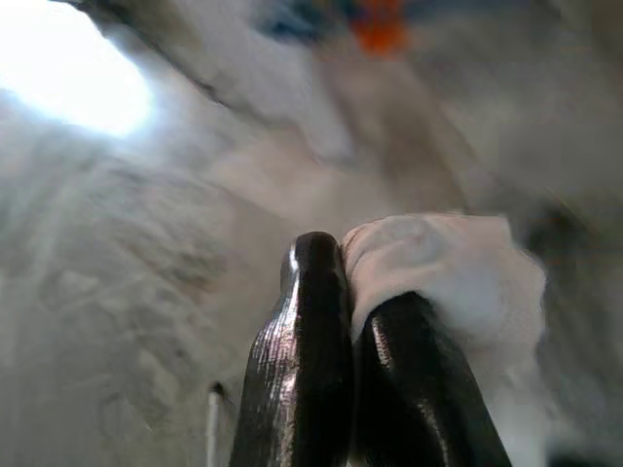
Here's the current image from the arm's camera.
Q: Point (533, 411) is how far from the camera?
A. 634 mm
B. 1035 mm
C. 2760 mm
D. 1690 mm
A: A. 634 mm
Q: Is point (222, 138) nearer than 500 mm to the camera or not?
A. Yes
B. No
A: B. No
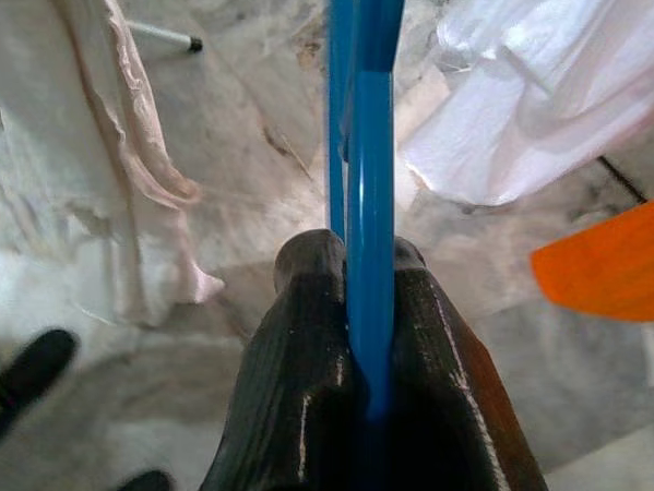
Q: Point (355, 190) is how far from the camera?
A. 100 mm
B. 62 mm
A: B. 62 mm
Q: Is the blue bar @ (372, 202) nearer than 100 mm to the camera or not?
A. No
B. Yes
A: B. Yes
